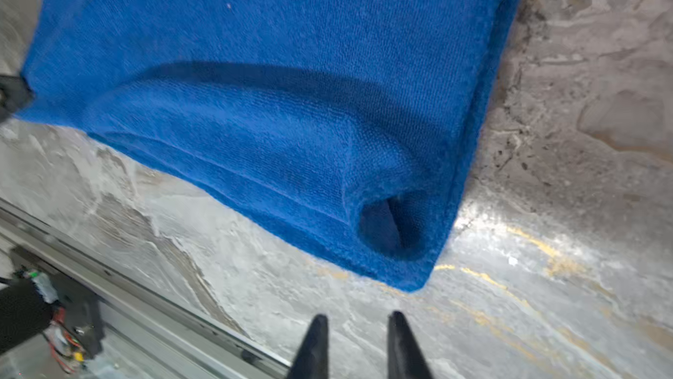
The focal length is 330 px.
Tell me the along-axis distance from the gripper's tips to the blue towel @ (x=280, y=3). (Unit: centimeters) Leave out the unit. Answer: 9.1
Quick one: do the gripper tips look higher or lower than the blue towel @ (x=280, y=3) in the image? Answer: Lower.
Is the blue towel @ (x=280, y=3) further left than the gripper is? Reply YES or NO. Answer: YES.
